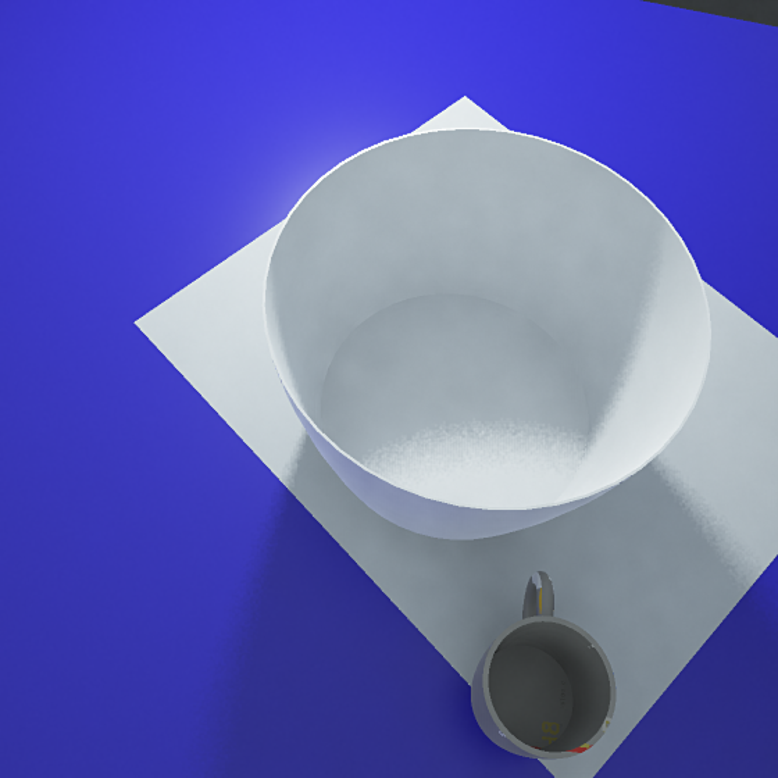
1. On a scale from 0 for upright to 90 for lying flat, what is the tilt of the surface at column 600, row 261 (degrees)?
10°.
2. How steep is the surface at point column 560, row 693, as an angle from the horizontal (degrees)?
0°.
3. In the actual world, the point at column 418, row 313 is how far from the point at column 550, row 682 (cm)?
28 cm.
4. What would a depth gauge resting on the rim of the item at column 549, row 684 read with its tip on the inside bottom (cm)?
7 cm.
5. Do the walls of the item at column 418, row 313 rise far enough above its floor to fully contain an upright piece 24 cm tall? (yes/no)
No.
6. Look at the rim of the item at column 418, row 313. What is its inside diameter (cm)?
25 cm.
